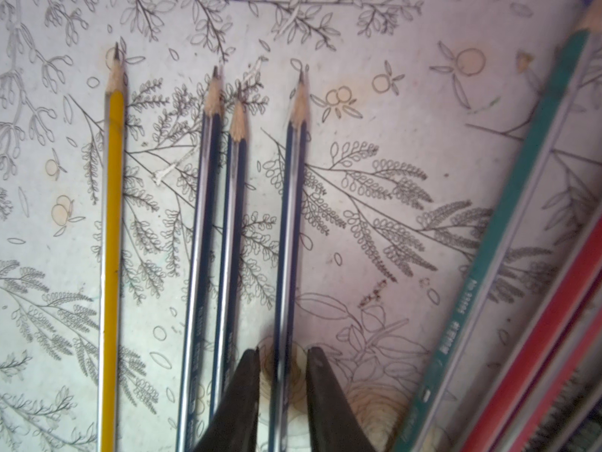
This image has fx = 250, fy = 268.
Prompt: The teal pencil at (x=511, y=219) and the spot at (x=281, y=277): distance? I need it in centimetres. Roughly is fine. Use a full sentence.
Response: Going straight from the teal pencil at (x=511, y=219) to the spot at (x=281, y=277) covers 8 centimetres.

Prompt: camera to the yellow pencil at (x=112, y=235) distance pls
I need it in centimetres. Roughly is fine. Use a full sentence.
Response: Measured from the camera, the yellow pencil at (x=112, y=235) is 10 centimetres away.

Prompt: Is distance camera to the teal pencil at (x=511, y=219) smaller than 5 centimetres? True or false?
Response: false

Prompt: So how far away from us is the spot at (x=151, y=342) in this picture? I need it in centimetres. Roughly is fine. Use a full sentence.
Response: In camera coordinates, the spot at (x=151, y=342) has a depth of 11 centimetres.

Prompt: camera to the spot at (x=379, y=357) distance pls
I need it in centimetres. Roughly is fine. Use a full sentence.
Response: The depth of the spot at (x=379, y=357) is 10 centimetres.

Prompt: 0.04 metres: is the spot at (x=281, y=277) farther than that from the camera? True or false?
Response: true

